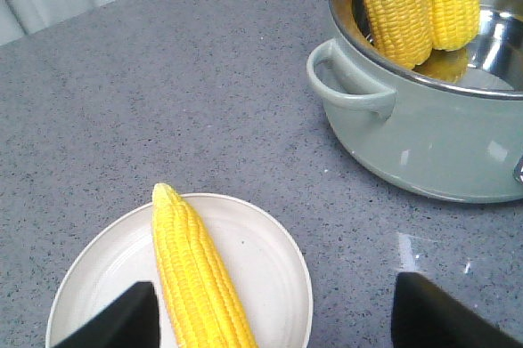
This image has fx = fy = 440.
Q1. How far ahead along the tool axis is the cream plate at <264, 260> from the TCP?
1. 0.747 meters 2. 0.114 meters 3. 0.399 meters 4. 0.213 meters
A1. 4. 0.213 meters

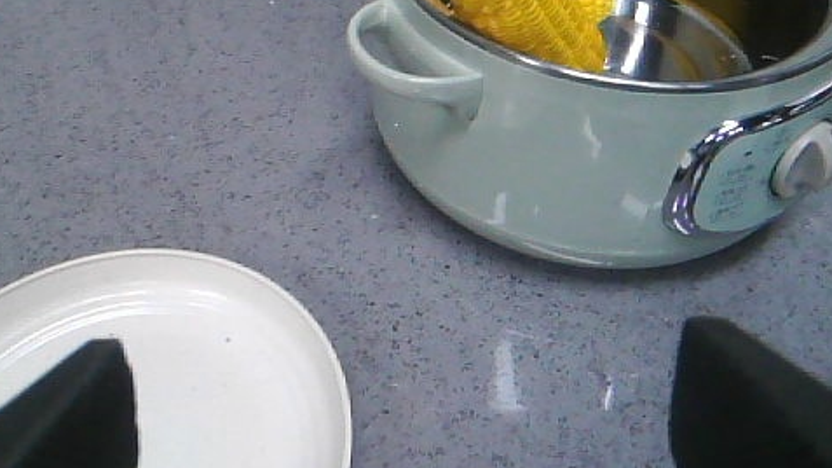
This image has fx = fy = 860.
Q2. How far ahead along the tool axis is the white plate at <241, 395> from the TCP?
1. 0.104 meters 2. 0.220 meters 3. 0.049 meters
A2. 2. 0.220 meters

